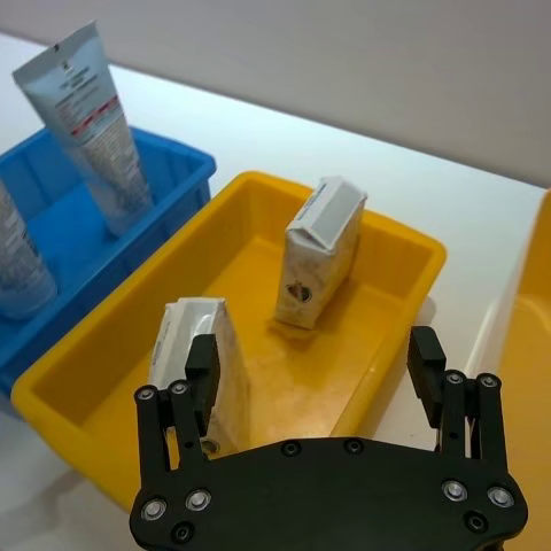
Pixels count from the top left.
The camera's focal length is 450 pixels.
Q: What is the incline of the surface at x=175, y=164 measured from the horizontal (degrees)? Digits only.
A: 85
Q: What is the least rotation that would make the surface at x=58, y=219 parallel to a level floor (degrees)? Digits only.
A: 3
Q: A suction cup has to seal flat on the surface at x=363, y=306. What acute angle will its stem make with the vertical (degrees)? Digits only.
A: 1
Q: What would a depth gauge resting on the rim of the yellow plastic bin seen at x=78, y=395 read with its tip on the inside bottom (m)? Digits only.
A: 0.07
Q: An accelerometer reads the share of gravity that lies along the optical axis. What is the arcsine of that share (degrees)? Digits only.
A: 51
